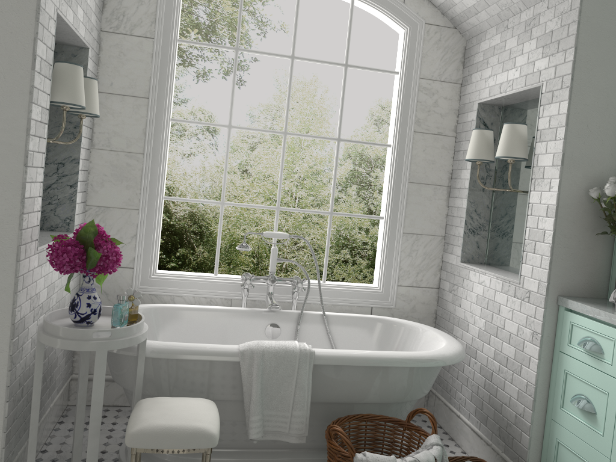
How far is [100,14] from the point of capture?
332cm

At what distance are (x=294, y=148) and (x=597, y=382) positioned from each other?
680 centimetres

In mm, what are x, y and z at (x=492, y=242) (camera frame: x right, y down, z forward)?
(1250, 231, 3602)

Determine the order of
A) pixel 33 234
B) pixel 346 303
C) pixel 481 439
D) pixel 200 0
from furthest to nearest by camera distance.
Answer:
pixel 200 0 → pixel 346 303 → pixel 481 439 → pixel 33 234

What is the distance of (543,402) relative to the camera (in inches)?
109

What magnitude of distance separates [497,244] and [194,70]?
20.5 feet

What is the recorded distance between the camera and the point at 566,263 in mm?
2744

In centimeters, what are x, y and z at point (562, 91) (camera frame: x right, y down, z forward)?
(131, -60, 274)

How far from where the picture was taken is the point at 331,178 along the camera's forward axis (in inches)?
353

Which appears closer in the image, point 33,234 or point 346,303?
point 33,234

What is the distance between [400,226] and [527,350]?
1284 millimetres

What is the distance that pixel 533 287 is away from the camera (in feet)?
9.30

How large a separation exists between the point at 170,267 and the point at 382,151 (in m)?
4.01

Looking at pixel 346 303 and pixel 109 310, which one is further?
pixel 346 303

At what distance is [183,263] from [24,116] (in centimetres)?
653

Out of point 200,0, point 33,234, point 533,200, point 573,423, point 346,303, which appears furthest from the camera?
point 200,0

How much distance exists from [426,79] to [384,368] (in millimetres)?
2098

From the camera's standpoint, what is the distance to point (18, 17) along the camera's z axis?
7.20 ft

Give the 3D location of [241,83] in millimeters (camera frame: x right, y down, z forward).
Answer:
(-1071, -2008, 8587)

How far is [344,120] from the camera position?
894cm

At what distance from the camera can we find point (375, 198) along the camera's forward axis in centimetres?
911

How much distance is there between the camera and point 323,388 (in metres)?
2.72
